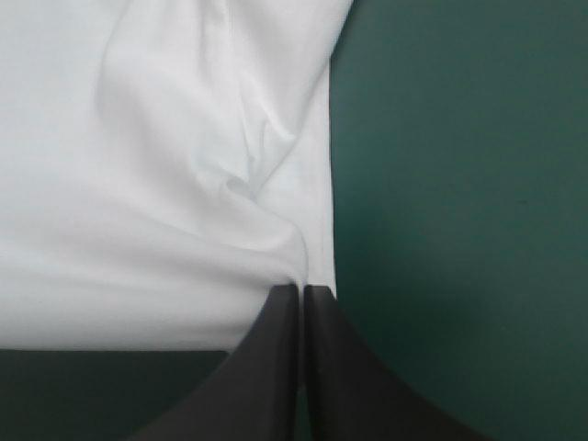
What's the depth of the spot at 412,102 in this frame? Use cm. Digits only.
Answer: 17.4
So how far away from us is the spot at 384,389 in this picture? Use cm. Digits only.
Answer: 7.2
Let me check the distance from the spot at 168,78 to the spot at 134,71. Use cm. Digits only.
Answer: 1.3
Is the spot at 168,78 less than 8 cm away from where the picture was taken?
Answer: No
